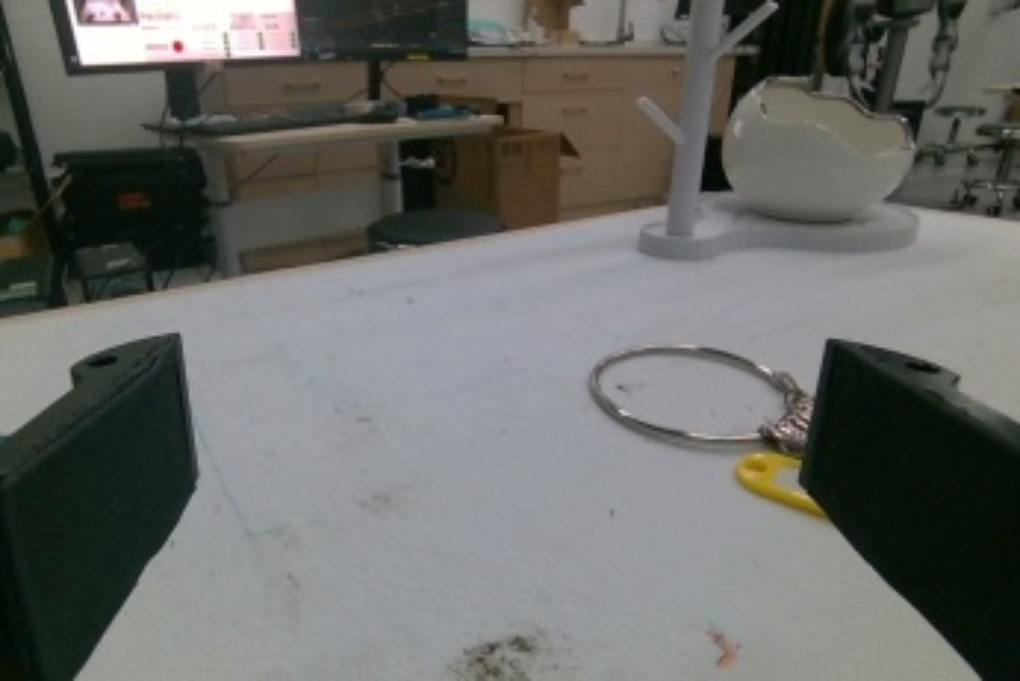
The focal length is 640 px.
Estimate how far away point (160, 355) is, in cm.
8.7
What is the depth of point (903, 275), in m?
0.423
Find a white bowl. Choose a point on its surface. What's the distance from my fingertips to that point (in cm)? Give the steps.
Where the fingertips would meet: pixel (488, 369), depth ≈ 11.4 cm
White bowl: pixel (818, 154), depth ≈ 46.6 cm
Forward = object depth - fingertip depth = 46.6 - 11.4 = 35.2 cm
Right of the fingertips ≈ 27.2 cm
Down from the fingertips ≈ -13.4 cm
Total distance = √(forward² + right² + down²) = √(35.2² + 27.2² + (-13.4)²) = 46.5 cm
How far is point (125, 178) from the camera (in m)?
2.442
